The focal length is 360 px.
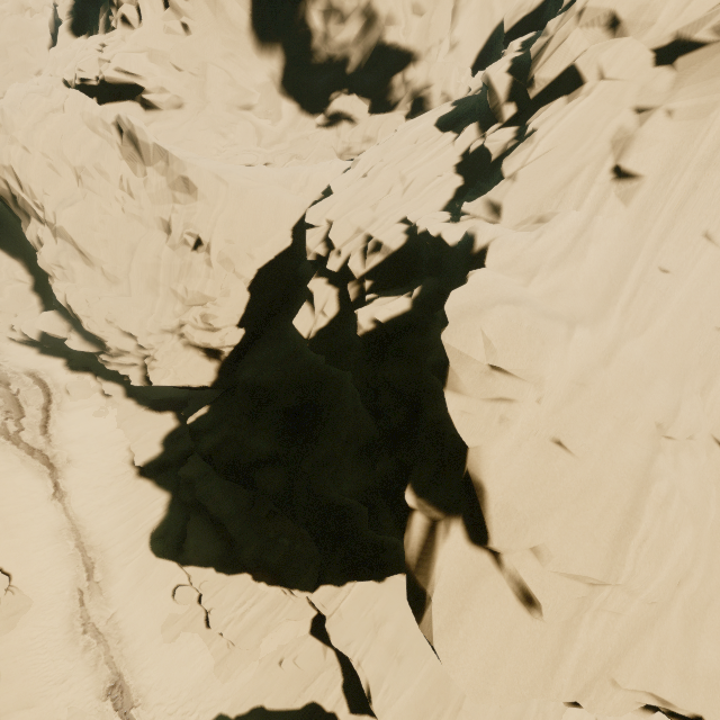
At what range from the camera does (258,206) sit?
19.1 metres

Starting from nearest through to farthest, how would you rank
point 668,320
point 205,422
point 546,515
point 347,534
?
1. point 546,515
2. point 668,320
3. point 347,534
4. point 205,422

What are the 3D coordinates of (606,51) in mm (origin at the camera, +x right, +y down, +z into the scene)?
(8070, -10093, 11766)

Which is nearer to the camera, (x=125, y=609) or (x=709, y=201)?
(x=709, y=201)

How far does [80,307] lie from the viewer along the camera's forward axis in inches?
801

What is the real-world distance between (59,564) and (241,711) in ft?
39.3

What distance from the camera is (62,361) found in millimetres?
26297

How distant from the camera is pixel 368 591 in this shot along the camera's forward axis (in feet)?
65.1

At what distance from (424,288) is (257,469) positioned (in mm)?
13661

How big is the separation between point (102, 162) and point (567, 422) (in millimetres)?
24208

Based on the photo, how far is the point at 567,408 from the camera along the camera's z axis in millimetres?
6301

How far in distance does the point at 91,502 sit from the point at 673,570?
2675 cm

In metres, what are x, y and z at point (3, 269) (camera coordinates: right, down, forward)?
(-25.61, -6.51, 25.89)

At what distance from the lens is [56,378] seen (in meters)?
25.5

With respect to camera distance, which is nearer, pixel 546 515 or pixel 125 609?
pixel 546 515

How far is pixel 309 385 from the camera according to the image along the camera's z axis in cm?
1647

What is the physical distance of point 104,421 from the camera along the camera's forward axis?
82.3ft

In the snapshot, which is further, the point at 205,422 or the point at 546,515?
the point at 205,422

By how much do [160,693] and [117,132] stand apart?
2775cm

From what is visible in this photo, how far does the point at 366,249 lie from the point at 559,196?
5.98 m

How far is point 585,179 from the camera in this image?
8664mm

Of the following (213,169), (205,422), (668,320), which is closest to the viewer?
(668,320)

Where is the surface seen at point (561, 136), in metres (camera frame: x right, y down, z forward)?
(5.66, -6.26, 10.09)
